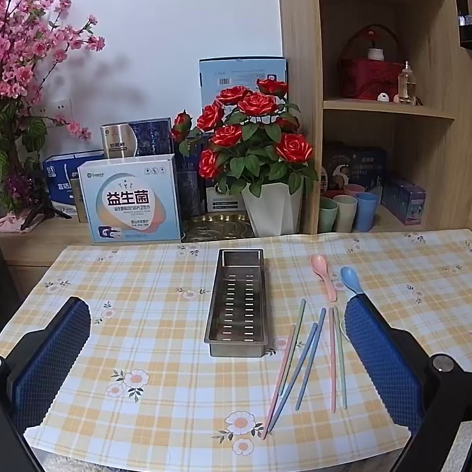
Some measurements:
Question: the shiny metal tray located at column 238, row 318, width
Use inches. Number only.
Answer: 3.8

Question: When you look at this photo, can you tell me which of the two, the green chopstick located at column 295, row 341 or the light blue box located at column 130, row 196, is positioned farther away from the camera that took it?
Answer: light blue box

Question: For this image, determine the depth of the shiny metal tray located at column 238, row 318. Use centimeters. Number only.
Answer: 51.7

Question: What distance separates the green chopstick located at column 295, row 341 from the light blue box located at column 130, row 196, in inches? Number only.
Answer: 22.8

